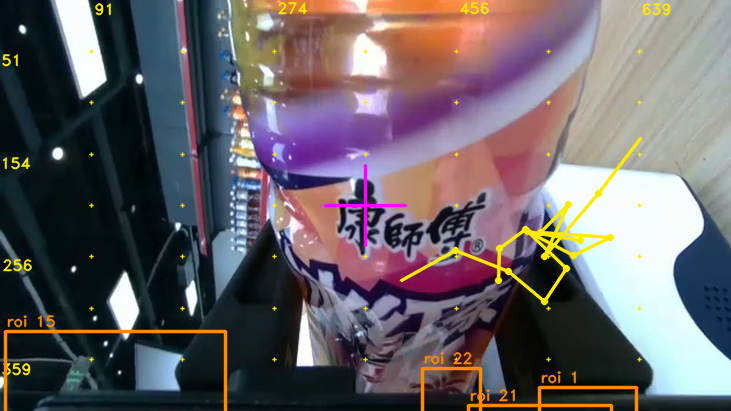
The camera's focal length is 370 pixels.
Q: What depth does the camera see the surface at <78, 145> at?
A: 9.4 ft
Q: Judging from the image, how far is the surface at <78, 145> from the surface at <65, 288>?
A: 3.6 ft
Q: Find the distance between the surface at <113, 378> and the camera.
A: 11.1 ft
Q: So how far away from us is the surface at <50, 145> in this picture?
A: 8.8 ft
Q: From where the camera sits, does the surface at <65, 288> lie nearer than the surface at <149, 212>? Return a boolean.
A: true
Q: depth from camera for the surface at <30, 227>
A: 8.5 ft
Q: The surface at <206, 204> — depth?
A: 6.7 ft
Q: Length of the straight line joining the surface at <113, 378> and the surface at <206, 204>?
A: 8.2 ft
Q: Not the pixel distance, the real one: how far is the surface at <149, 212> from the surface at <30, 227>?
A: 3.7 ft
